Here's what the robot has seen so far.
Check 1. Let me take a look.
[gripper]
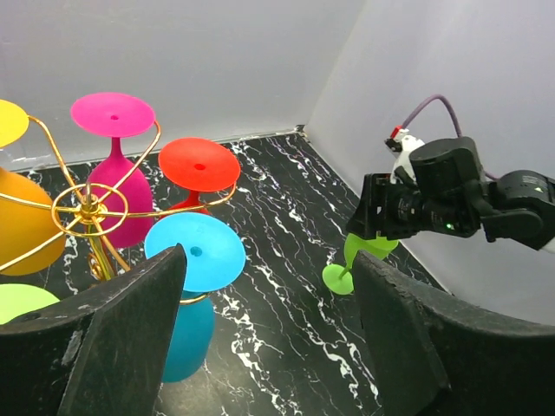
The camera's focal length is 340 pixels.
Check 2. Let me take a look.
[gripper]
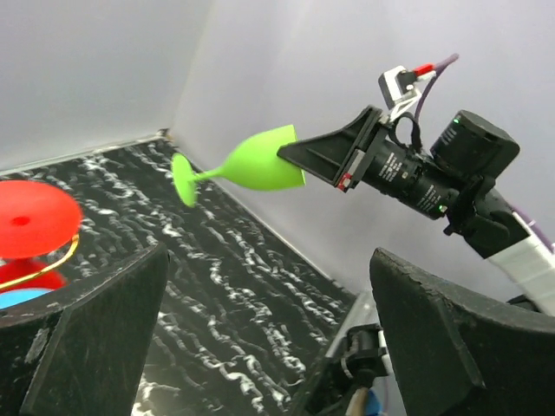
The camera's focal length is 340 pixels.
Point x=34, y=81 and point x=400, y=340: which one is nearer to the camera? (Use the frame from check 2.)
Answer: point x=400, y=340
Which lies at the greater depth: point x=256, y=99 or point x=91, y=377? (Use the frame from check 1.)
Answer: point x=256, y=99
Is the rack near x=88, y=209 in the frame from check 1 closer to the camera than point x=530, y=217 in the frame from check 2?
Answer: yes
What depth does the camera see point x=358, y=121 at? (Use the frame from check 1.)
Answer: roughly 954 mm
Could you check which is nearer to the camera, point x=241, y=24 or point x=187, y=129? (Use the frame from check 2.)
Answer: point x=241, y=24
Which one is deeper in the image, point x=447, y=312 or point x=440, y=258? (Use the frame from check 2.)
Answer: point x=440, y=258
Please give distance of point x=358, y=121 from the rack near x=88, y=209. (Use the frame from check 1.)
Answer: roughly 828 mm
